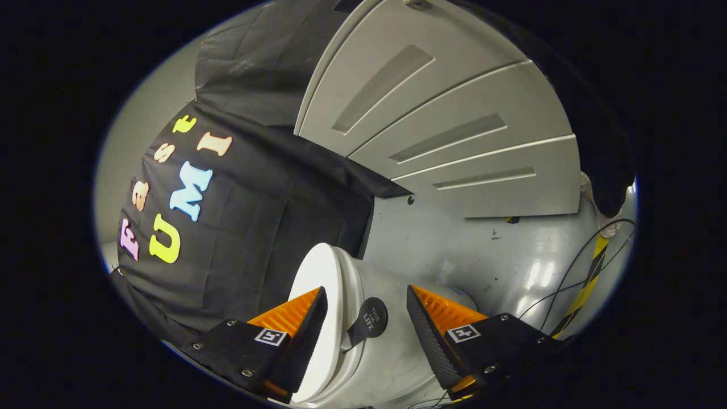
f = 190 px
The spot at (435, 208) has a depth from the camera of 65.0 centimeters.
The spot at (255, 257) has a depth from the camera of 84.6 centimeters.
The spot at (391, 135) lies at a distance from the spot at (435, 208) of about 47.3 centimeters.
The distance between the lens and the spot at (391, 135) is 24.1 centimeters.
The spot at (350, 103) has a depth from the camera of 19.6 centimeters.
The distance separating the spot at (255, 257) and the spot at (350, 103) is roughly 97.8 centimeters.
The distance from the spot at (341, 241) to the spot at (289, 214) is 34.1 centimeters.
